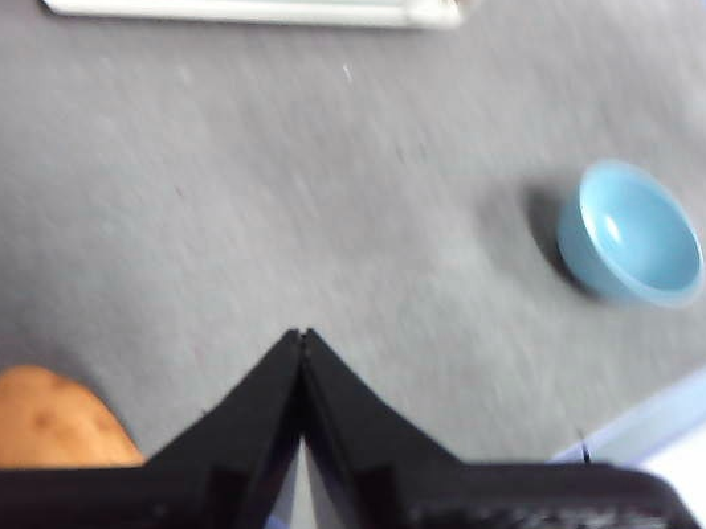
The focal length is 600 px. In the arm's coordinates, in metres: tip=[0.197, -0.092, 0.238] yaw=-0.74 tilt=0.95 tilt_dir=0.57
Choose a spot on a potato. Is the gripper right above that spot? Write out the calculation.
Potato: pixel (32, 418)
Where the gripper would land: (151, 509)
Offset right in the image: about -0.062 m
Offset up in the image: about 0.028 m
Image right, in the arm's axes = (cos(yaw), sin(yaw)) = (cos(-0.74), sin(-0.74)) = (0.738, -0.674)
Image up, in the arm's axes = (-sin(yaw), cos(yaw)) = (0.674, 0.738)
Move = offset right * image right + offset up * image up = -0.062 * (0.738, -0.674) + 0.028 * (0.674, 0.738) = (-0.027, 0.062) m
Target = tip + move = (0.197, -0.092) + (-0.027, 0.062) = (0.170, -0.030) m
Length of the move = sqrt((-0.027)^2 + 0.062^2) = 0.068 m
Lined up (within 0.02 m)? 0.068 >= 0.02, so no
